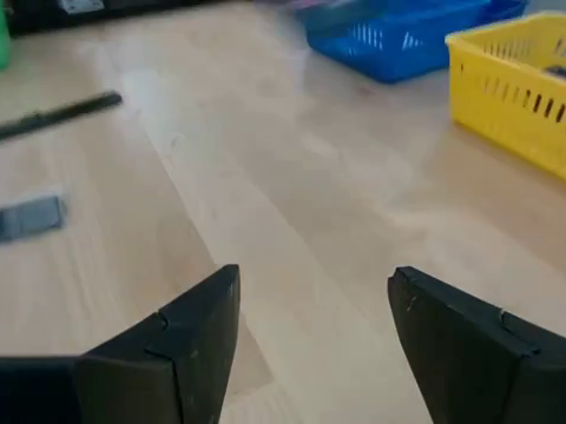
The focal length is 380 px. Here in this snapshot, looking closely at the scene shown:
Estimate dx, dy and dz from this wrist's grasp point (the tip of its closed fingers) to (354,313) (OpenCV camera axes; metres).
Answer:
(0.022, 0.026, 0.060)

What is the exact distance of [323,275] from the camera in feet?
0.610

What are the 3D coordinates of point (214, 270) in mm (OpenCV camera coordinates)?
(-34, 29, 190)

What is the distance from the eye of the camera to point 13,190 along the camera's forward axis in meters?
0.244

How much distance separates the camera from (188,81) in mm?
365

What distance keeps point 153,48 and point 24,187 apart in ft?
0.860

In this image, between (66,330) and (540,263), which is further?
(540,263)

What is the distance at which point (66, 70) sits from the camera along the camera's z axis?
399mm

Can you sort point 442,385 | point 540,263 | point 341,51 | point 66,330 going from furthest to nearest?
point 341,51 → point 540,263 → point 66,330 → point 442,385

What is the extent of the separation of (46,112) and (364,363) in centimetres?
32.6

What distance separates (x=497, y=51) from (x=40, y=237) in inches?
12.85

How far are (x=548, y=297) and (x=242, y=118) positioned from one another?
0.233 meters

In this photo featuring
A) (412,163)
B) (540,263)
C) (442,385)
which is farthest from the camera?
(412,163)

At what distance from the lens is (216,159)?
0.263 meters

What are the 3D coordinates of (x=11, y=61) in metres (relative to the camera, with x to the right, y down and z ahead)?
(-0.306, -0.169, 0.424)

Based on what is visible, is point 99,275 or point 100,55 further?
point 100,55

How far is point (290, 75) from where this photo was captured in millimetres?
367

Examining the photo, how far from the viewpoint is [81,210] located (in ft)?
0.744

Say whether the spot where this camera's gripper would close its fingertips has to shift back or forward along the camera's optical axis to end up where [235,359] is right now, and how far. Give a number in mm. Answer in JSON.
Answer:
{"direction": "forward", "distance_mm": 45}

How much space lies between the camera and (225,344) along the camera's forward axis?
87 millimetres

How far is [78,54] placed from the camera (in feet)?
1.428

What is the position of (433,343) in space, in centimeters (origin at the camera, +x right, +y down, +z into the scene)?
(3.2, 2.8, 8.2)

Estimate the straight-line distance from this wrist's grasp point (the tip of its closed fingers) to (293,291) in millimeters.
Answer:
72

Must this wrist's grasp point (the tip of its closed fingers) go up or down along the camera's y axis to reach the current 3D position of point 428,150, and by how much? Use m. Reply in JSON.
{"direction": "up", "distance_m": 0.062}

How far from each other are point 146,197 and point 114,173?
0.126 feet

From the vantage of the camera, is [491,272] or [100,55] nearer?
[491,272]

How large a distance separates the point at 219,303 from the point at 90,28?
1.843ft
